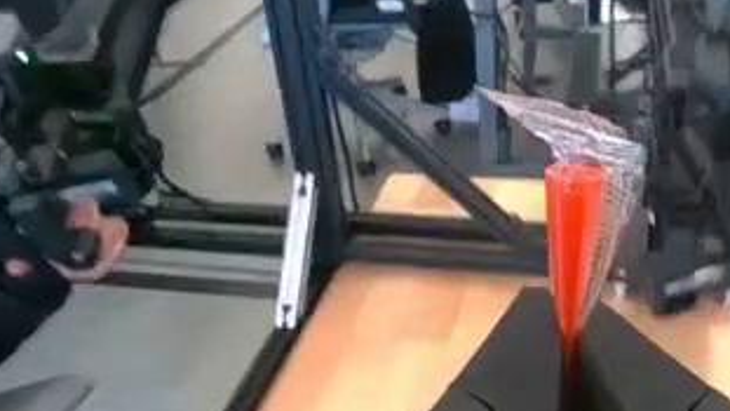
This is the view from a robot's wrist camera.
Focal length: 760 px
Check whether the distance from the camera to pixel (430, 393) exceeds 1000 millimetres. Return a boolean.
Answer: false
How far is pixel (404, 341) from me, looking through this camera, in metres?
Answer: Around 0.733 metres.
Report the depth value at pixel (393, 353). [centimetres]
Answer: It's about 72.3 centimetres away.
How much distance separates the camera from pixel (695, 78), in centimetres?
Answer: Around 52.3 centimetres.
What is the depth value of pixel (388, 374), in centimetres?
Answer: The depth is 70.0 centimetres.
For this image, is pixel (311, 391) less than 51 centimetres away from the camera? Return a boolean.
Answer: false
